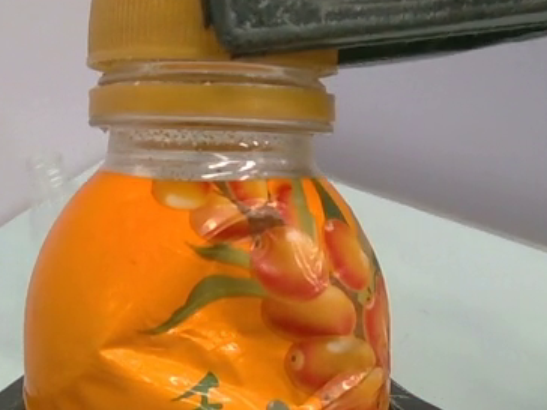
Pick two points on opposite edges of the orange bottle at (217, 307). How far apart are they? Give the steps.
Actual size ≈ 6.2 cm
Edges: (27, 307), (386, 307)
Size in the image = 386 − 27 = 359 px
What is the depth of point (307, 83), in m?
0.096
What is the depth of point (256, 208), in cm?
9.3
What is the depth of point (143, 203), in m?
0.094
